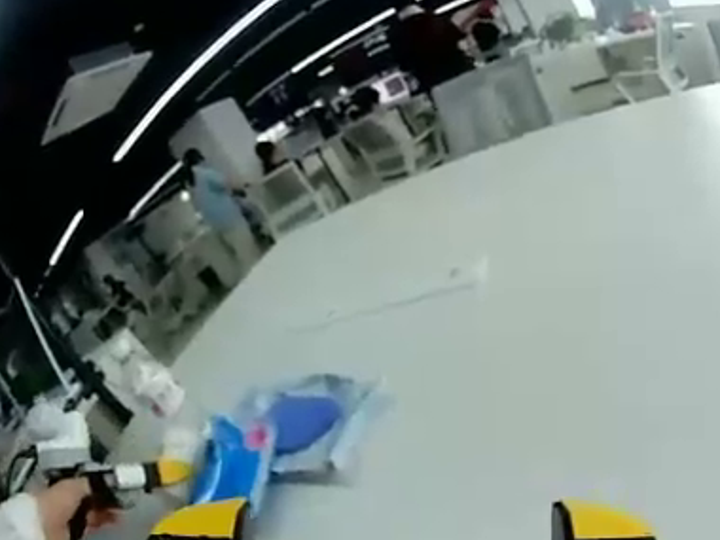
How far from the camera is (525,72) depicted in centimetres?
129.3

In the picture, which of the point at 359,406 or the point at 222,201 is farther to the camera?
the point at 222,201

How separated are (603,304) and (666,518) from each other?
207mm

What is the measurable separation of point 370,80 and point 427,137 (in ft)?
2.811

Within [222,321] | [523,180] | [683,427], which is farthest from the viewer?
[222,321]

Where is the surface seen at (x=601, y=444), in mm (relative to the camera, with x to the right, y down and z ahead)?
(155, 109, 206)

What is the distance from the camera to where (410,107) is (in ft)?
10.243

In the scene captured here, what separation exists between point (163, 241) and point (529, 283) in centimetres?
554.8

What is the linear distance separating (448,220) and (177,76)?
4723 millimetres

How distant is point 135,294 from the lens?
15.829 feet

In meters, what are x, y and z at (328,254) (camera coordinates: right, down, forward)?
(-0.067, -0.033, 0.861)

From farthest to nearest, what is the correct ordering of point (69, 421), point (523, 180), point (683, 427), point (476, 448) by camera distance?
1. point (523, 180)
2. point (69, 421)
3. point (476, 448)
4. point (683, 427)

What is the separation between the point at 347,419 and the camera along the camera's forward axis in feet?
1.170

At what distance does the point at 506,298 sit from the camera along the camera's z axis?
0.398m

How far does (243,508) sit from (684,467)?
236 mm

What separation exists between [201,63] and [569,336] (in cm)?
505.1

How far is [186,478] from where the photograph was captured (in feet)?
1.142

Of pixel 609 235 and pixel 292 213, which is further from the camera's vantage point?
pixel 292 213

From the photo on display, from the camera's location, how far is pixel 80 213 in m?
4.520

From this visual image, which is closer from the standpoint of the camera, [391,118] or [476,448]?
[476,448]

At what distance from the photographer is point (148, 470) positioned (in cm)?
32.4

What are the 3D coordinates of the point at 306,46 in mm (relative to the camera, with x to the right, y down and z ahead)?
(-833, -3267, 5153)

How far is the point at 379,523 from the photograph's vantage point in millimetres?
249
